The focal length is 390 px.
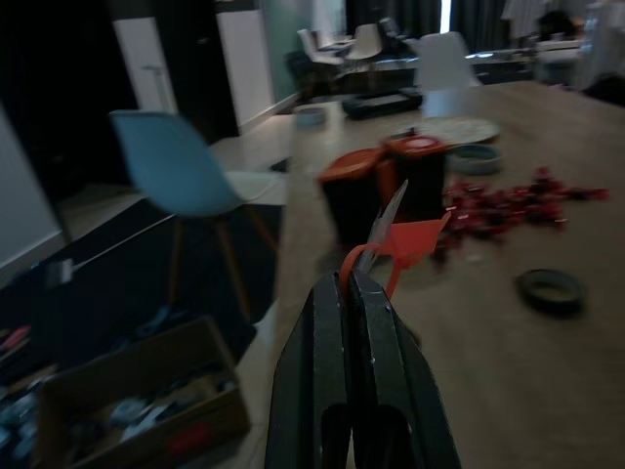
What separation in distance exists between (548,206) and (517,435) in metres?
0.299

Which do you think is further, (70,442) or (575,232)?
(70,442)

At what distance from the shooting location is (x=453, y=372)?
27.5 centimetres

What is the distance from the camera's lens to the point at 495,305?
12.99 inches

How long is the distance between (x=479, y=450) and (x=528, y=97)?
915 mm

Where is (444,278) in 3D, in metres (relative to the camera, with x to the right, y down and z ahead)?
(0.119, 0.039, 0.368)

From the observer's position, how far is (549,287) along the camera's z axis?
0.332 meters

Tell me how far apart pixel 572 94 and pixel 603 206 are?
590 mm

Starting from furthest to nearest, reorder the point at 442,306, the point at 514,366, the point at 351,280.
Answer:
1. the point at 442,306
2. the point at 514,366
3. the point at 351,280

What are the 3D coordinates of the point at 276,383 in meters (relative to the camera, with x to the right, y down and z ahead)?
(-0.007, 0.026, 0.071)

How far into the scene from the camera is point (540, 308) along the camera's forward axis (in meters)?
0.320

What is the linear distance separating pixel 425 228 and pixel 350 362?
0.280 feet

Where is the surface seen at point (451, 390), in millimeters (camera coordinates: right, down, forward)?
(90, 102, 263)

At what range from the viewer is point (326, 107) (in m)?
1.013

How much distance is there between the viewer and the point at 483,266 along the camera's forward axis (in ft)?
1.243

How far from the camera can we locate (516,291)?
0.342 m

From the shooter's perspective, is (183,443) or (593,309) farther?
(183,443)

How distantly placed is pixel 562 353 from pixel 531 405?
0.186ft

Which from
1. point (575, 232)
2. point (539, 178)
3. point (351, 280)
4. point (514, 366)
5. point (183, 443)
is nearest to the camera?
point (351, 280)

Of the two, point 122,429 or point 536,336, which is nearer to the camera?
point 536,336

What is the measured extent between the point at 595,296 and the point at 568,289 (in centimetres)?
2.5

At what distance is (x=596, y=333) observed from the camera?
0.957 feet

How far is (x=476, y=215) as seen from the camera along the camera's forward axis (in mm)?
449
